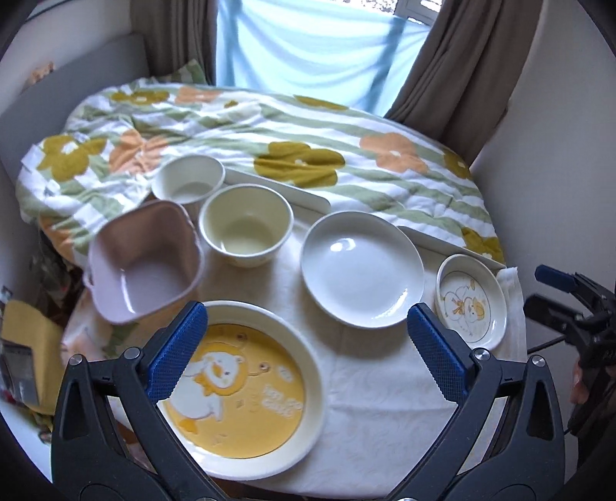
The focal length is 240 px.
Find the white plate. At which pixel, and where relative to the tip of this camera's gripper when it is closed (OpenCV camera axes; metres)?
(361, 268), offset (0.077, 0.011, 0.204)

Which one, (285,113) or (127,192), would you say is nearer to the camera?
(127,192)

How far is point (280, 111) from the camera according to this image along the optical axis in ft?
2.926

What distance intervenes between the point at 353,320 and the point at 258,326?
11.9cm

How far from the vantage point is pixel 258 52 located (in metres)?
1.065

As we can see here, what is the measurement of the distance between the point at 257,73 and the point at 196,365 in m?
1.499

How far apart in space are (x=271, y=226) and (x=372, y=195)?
45.2 cm

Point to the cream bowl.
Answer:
(246, 227)

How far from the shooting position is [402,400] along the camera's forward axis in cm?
22.8

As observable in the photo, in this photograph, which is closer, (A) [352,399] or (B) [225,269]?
(A) [352,399]

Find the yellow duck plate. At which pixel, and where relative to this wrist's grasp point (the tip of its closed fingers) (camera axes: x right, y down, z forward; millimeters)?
(246, 392), offset (-65, 132, 77)

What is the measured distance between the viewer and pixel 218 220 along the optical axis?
0.292 meters

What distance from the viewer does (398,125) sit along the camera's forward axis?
1017 millimetres

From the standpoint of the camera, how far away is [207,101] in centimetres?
87.2

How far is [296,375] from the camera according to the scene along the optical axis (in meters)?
0.229

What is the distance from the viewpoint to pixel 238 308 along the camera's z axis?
23.7cm

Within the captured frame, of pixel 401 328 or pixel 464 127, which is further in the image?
pixel 464 127

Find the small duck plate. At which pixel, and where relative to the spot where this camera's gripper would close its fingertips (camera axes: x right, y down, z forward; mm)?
(470, 298), offset (281, 73, 201)

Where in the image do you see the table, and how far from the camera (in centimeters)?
(376, 417), 21.2 centimeters

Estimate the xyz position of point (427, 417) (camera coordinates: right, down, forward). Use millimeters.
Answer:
(156, 237, 213)

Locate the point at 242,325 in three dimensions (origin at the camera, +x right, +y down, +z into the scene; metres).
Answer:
(-0.075, 0.101, 0.249)

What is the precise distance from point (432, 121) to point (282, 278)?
1.261 metres
